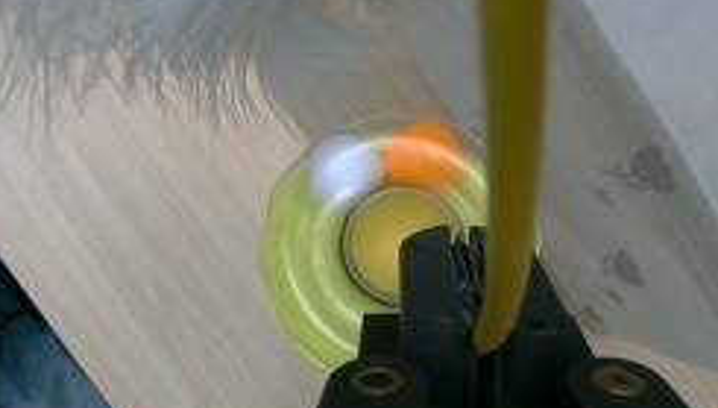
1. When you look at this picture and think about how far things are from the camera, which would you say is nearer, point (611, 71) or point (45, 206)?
point (611, 71)
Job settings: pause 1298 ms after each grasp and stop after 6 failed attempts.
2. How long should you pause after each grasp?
I should pause for 1298 ms after each grasp.
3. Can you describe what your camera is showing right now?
Black gripper jaws and a long yellow strip are in front of a round green item with a yellow centre, with a white and an orange ball-like shape at its edge, a wispy grey item and a see-through sheet with grey flower prints nearby.
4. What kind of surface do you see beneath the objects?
A light wood-look surface
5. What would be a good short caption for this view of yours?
A black gripper and a yellow strip above a round green object on a pale wood-look surface.
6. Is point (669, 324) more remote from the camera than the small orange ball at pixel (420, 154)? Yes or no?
yes
